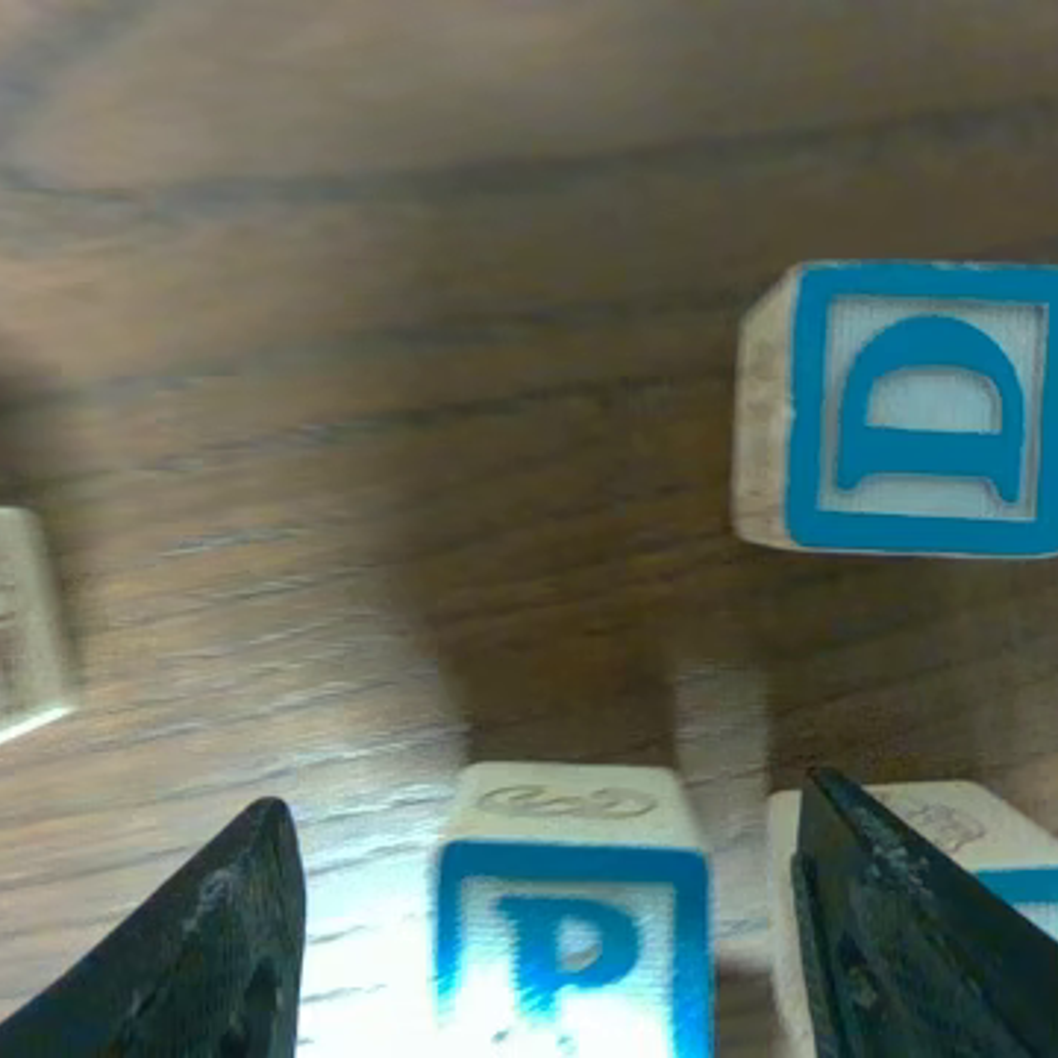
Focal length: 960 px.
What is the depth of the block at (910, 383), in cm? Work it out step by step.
True size ~ 3.0 cm
Endpoints: (904, 551), (915, 263)
Size in pixels = sqrt((915 - 904)**2 + (551 - 263)**2) = 288 px
Distance from the camera = focal length * true size / size in pixels = 960 * 3.0 / 288 = 10.0 cm
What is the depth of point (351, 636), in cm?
13.3
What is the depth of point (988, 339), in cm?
9.8
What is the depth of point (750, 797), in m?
0.131
